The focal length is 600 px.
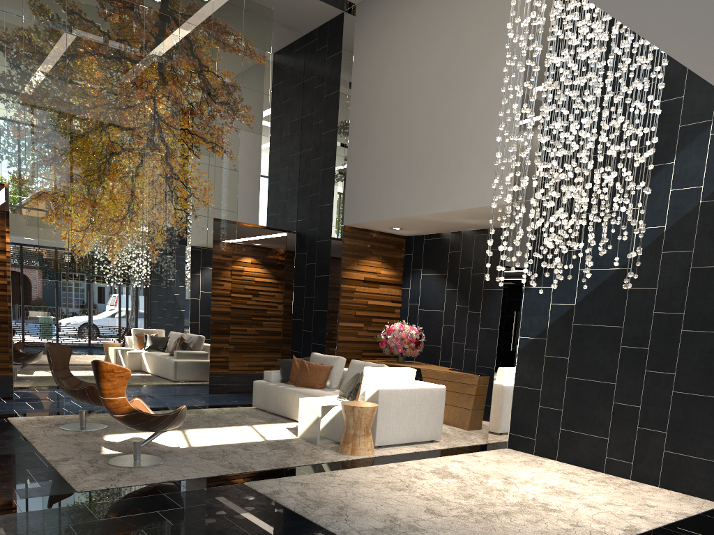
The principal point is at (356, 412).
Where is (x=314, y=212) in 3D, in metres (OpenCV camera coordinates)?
(-0.69, -3.29, 9.90)

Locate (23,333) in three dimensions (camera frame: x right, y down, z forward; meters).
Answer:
(-4.48, -1.06, 8.08)

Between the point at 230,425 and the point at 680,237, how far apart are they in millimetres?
5126

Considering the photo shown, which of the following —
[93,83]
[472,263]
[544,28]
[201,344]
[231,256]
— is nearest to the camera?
[544,28]

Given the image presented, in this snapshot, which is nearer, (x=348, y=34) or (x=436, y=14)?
(x=436, y=14)

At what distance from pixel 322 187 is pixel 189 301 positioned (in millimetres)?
2823

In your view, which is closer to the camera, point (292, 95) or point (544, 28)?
point (544, 28)

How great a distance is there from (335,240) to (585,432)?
5.14 metres

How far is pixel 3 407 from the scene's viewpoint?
754 centimetres

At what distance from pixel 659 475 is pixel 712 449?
0.54 metres

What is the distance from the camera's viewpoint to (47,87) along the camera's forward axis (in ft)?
23.0

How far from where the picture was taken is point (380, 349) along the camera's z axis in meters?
10.1

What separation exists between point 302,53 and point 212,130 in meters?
2.83

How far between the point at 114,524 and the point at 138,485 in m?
0.86

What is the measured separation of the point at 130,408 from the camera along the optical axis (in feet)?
16.4

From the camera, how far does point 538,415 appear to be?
21.9 feet

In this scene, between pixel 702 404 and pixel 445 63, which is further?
pixel 445 63

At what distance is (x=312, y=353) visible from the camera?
858cm

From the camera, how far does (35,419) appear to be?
6939 millimetres

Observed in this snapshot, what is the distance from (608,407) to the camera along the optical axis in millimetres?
6018

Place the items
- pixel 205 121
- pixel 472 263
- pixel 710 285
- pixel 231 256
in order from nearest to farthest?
pixel 710 285, pixel 205 121, pixel 472 263, pixel 231 256

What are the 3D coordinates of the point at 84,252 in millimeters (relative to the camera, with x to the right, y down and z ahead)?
(-3412, -1998, 7534)

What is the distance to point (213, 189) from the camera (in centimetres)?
841
